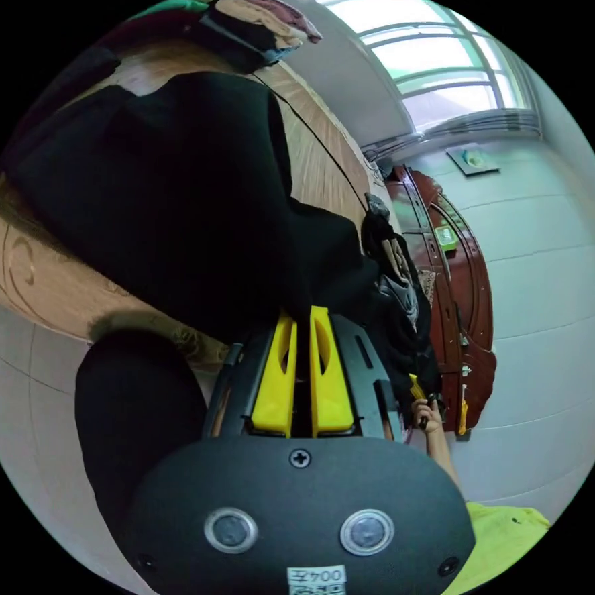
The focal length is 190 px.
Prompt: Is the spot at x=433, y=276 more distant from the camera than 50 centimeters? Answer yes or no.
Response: Yes

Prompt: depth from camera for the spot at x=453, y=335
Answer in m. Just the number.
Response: 1.00

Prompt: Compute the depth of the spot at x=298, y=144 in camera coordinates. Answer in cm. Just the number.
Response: 54

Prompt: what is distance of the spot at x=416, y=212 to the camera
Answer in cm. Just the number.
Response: 156

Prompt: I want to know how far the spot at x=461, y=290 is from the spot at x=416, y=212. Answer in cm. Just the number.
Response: 87

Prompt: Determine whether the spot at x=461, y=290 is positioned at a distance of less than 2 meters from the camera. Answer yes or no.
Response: Yes

